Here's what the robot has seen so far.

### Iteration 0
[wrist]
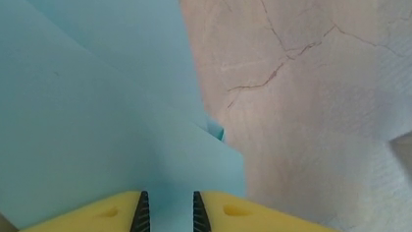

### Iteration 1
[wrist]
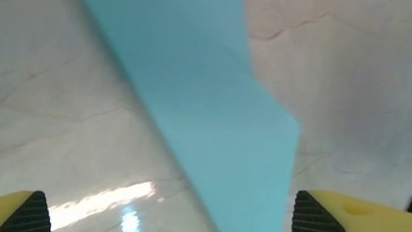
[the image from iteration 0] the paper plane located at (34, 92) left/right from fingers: 1.0 in to the left
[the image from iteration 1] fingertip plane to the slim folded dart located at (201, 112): 3.3 in
